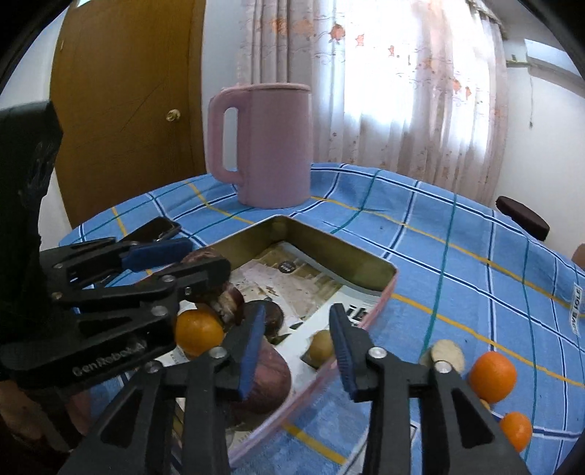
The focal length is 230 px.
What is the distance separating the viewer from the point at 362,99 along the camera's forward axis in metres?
0.898

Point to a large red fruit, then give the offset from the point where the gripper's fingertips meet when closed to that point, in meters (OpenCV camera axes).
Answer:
(272, 380), offset (-0.012, 0.030, -0.028)

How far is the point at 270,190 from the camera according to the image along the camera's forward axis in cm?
36.2

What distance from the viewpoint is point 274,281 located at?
0.225m

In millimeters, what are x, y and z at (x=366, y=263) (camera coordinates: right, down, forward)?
(65, 11, 196)

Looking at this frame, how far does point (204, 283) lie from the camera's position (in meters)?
0.114

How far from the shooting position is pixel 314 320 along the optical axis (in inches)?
7.30

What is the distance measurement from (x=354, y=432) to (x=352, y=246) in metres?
0.154

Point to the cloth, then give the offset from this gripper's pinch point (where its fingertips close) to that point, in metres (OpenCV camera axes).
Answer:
[457,256], offset (0.232, -0.030, 0.132)

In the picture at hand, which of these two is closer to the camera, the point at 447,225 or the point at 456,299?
the point at 456,299

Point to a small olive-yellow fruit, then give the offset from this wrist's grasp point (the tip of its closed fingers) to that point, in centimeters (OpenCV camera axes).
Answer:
(321, 347), offset (1.6, 2.6, 0.7)

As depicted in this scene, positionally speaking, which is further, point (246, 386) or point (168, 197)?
point (168, 197)

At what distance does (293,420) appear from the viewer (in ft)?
0.380

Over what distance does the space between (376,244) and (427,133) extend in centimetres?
121.2

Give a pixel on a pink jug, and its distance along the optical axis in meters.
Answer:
(272, 146), 0.325 meters

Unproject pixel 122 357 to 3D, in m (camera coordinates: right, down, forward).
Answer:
(-0.057, 0.035, 0.052)

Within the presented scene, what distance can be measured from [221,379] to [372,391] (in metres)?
0.052

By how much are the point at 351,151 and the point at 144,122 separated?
996 millimetres

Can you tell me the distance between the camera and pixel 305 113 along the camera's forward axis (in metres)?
0.316

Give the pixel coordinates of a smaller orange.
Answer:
(516,430)

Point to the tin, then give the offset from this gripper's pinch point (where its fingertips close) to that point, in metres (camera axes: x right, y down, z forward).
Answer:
(380, 272), offset (0.075, -0.018, 0.059)

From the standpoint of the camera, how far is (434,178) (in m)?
1.254

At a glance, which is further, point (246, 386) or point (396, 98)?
point (396, 98)
